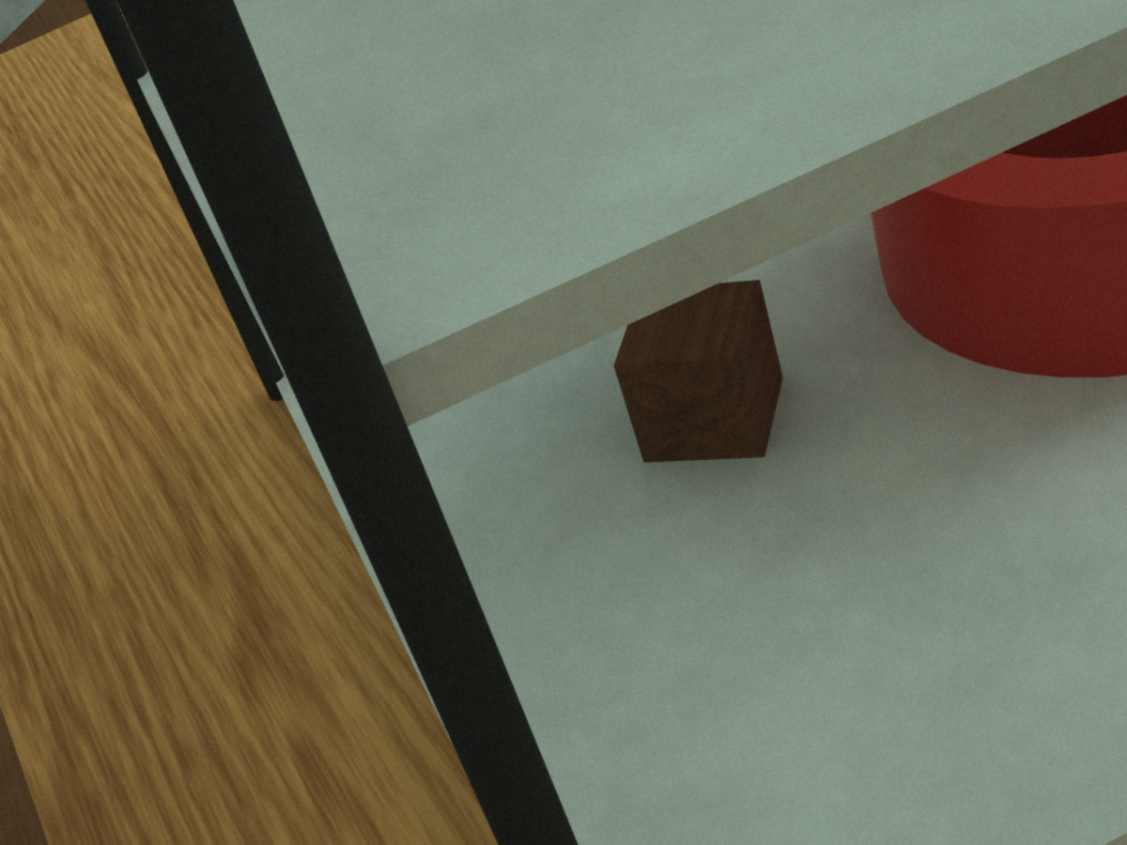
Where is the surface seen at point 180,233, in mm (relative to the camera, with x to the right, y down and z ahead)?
(-207, -102, 954)

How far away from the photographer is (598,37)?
0.264 metres

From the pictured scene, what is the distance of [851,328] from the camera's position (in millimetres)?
453

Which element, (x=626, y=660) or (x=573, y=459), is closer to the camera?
(x=626, y=660)

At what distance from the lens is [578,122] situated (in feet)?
0.802

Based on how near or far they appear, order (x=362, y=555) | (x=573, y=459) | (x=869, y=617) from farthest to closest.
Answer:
1. (x=362, y=555)
2. (x=573, y=459)
3. (x=869, y=617)

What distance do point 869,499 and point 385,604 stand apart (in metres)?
0.295

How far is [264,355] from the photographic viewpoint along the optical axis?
2.582 feet

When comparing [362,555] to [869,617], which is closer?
[869,617]

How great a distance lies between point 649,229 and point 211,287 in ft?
2.323

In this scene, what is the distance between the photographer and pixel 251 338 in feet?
2.561

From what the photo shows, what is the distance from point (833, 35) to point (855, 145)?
0.101 feet

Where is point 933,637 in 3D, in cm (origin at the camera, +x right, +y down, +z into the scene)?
(7.6, 4.4, 36.5)

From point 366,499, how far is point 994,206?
0.737 feet

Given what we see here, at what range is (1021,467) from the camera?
15.63 inches

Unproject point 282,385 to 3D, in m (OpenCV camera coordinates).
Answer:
(-0.126, -0.017, 0.793)

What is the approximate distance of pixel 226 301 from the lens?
2.526ft

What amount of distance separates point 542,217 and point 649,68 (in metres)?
0.037

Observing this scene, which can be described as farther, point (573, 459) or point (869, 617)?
point (573, 459)

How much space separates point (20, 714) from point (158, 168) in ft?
1.417

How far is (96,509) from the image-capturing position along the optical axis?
773mm

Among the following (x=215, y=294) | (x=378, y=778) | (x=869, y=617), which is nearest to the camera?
(x=869, y=617)

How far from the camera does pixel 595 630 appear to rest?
1.286 feet
